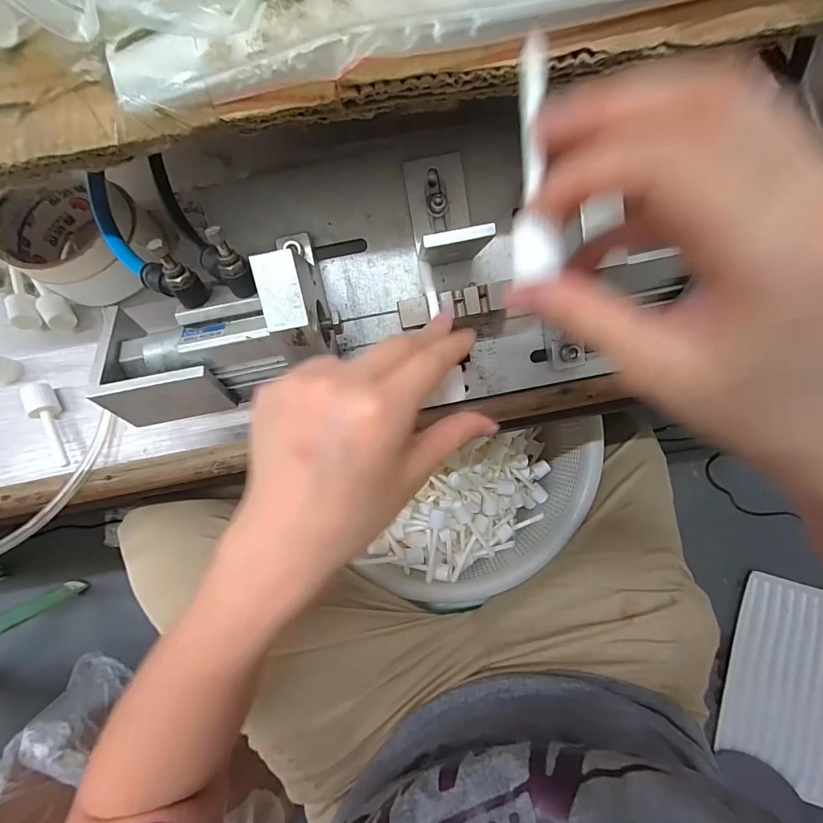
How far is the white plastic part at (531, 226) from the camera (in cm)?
13.9
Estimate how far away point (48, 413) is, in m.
0.28
